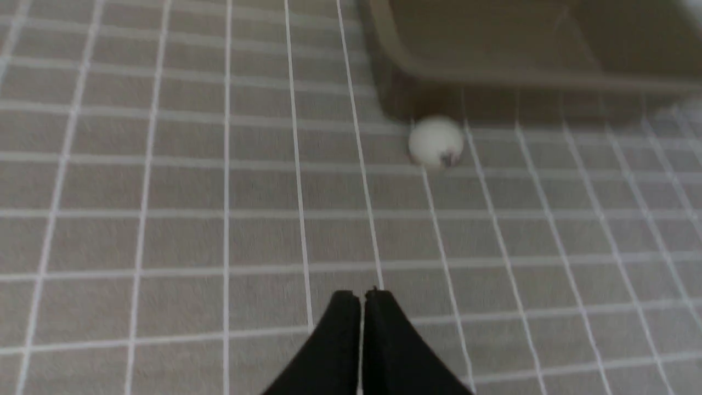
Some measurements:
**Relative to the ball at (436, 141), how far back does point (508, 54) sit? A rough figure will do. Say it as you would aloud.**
ten centimetres

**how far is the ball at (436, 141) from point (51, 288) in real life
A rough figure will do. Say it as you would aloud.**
twenty-six centimetres

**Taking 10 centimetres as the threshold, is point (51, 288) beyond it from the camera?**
yes

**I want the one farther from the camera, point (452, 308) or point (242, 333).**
point (452, 308)

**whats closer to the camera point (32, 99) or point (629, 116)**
point (32, 99)

